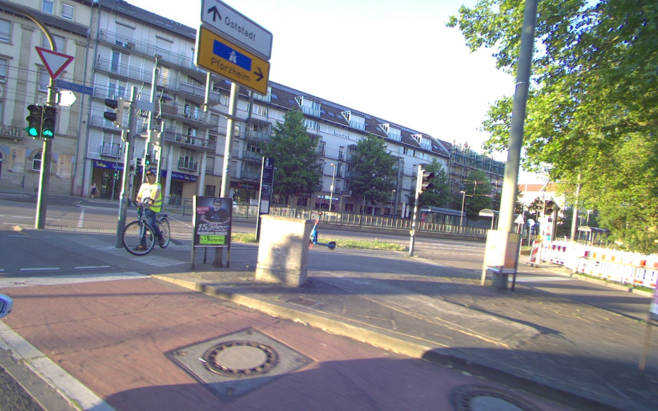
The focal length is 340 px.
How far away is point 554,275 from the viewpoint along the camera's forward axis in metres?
13.3

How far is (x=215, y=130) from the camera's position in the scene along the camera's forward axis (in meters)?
45.6

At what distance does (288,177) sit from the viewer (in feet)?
153

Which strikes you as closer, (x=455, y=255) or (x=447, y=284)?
(x=447, y=284)

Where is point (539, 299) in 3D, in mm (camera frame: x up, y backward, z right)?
(-1678, -6926, 4290)

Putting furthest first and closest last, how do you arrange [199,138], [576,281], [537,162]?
[199,138] > [537,162] > [576,281]

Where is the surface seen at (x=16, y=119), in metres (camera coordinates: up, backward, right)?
(8.42, -31.00, -28.80)

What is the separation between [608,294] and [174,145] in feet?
135

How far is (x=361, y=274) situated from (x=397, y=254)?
6683 mm

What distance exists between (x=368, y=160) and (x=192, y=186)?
1080 inches

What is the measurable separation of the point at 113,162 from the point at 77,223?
30383 mm

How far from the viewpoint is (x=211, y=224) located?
20.0 ft

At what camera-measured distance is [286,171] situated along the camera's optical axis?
44372 millimetres

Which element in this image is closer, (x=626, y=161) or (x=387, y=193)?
(x=626, y=161)

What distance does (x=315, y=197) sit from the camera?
180ft

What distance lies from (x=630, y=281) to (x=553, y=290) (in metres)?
5.98

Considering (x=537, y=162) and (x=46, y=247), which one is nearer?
(x=46, y=247)

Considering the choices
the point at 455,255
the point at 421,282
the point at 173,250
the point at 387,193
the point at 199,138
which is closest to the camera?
the point at 421,282

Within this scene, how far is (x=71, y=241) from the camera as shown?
780 cm

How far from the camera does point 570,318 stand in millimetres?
5678

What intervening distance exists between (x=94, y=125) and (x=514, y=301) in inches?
1594

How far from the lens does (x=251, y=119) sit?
6.38 m

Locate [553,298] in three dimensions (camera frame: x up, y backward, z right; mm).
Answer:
(-1753, -7361, 4850)
